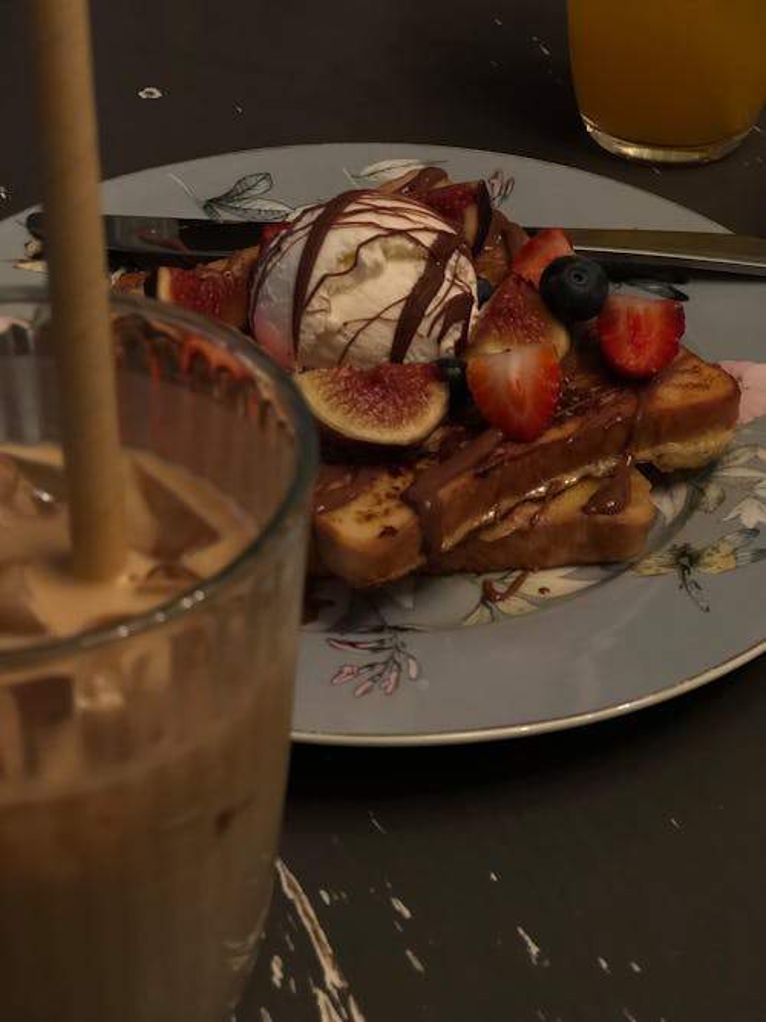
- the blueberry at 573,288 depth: 54.0 cm
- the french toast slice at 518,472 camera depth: 51.9 cm
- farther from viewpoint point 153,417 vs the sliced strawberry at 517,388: the sliced strawberry at 517,388
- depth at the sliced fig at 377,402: 51.2 cm
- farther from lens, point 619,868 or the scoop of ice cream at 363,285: the scoop of ice cream at 363,285
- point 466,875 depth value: 43.1 cm
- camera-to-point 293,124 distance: 70.8 cm
